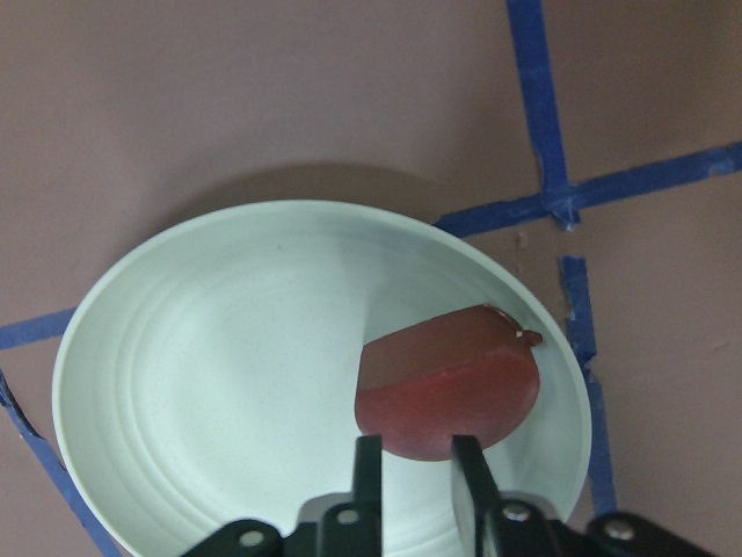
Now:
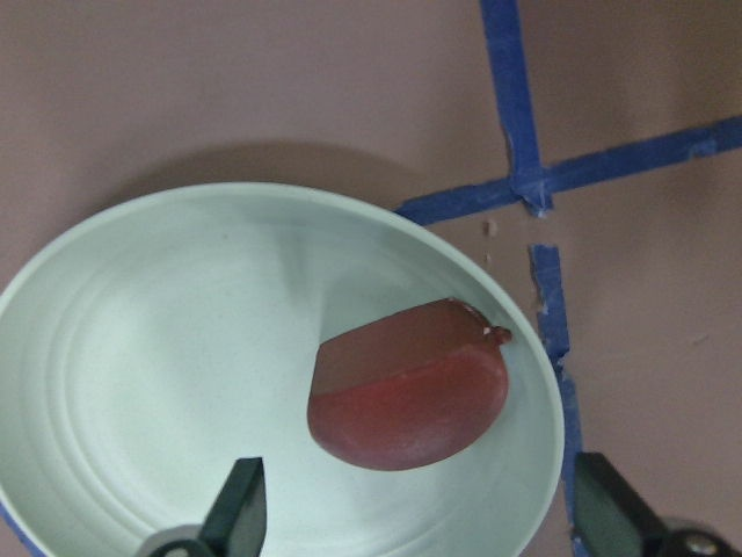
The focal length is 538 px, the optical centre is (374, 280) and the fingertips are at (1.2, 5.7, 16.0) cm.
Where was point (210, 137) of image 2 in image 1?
[267, 159]
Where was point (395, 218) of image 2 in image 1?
[435, 231]
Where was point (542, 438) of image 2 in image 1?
[570, 435]
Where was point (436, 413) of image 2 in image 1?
[473, 408]
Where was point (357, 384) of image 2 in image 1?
[401, 381]
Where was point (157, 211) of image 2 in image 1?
[222, 225]
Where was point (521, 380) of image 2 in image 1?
[550, 380]
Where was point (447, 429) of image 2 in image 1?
[484, 423]
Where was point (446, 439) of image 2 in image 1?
[483, 432]
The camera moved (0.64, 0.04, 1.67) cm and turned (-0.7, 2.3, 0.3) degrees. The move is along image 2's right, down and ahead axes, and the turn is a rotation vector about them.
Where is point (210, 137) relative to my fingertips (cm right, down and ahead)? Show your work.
Match in image 1: (267, 159)
Lens distortion: small
Without the rotation = (267, 159) rotated by (0.7, -2.3, -0.3) degrees = (243, 152)
Shift in x = 243 - 210 = 33 px
Pixels from centre = 243 - 374 = -131 px
Depth = (focal length * move right - pixels from centre * move ahead) / shift = (538 * 0.64 - (-131) * 1.67) / 33 = (344.32 - (-218.77)) / 33 = 563.09 / 33 = 17.1 cm
Right of the camera = (x - centre x) * depth / focal length = (210 - 374) * 17.1 / 538 = -5.2 cm
Down from the camera = (y - centre y) * depth / focal length = (137 - 280) * 17.1 / 538 = -4.5 cm
From the fingertips = (right, down, depth) - fingertips = (-5.2, -4.5, 17.1) - (1.2, 5.7, 16.0) = (-6.4, -10.2, 1.1) cm
Between the fingers? no
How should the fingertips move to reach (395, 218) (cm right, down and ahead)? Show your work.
Match in image 1: (435, 231)
Lens distortion: small
Without the rotation = (435, 231) rotated by (0.7, -2.3, -0.3) degrees = (413, 224)
Shift in x = 413 - 395 = 18 px
Pixels from centre = 413 - 374 = 39 px
Depth = (focal length * move right - pixels from centre * move ahead) / shift = (538 * 0.64 - 39 * 1.67) / 18 = (344.32 - 65.13) / 18 = 279.19 / 18 = 15.5 cm
Right of the camera = (x - centre x) * depth / focal length = (395 - 374) * 15.5 / 538 = 0.6 cm
Down from the camera = (y - centre y) * depth / focal length = (218 - 280) * 15.5 / 538 = -1.8 cm
From the fingertips = (right, down, depth) - fingertips = (0.6, -1.8, 15.5) - (1.2, 5.7, 16.0) = (-0.6, -7.5, -0.5) cm
Between the fingers? no
